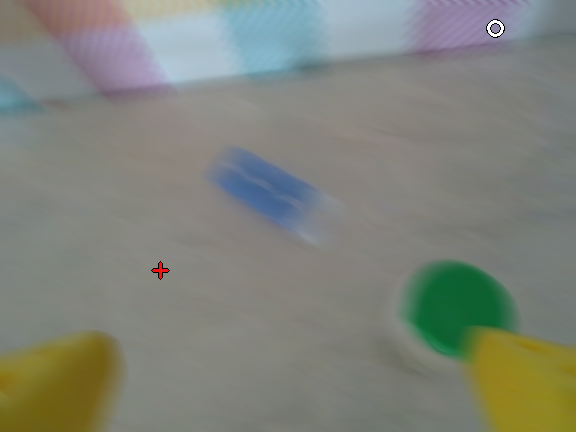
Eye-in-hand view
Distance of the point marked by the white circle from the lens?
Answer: Roughly 32.8 centimeters
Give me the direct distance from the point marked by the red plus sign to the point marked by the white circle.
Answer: Roughly 37.7 centimeters
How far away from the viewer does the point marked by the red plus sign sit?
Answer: Roughly 30.3 centimeters
